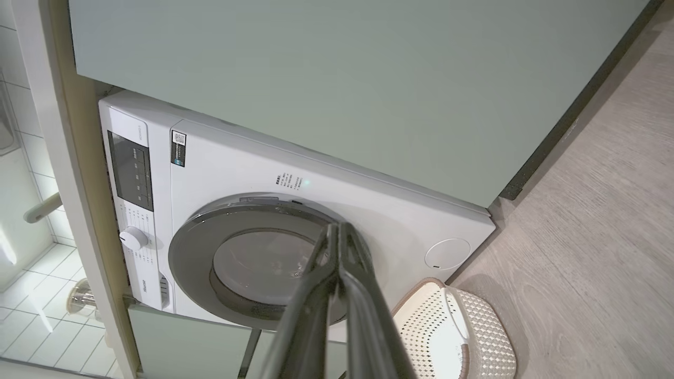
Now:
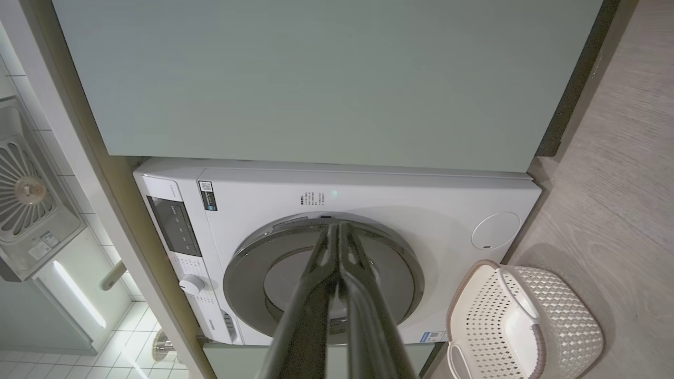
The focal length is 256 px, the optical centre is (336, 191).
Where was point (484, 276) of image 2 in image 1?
[428, 292]
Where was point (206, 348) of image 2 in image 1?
[131, 310]
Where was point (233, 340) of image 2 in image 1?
[163, 306]
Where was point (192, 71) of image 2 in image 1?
[200, 13]
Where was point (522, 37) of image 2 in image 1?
[521, 86]
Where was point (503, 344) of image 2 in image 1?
[428, 357]
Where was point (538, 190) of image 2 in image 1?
[492, 227]
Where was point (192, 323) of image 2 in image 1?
[122, 280]
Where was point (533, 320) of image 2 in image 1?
[463, 340]
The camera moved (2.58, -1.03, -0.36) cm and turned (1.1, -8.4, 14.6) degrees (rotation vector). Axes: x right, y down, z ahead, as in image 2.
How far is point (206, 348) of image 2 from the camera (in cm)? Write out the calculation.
Match in image 1: (131, 310)
Lens distortion: too large to triangulate
Depth by eye: about 81.1 cm
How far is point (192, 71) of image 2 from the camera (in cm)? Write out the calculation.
Match in image 1: (200, 13)
Lens distortion: too large to triangulate
Depth by eye: about 38.1 cm
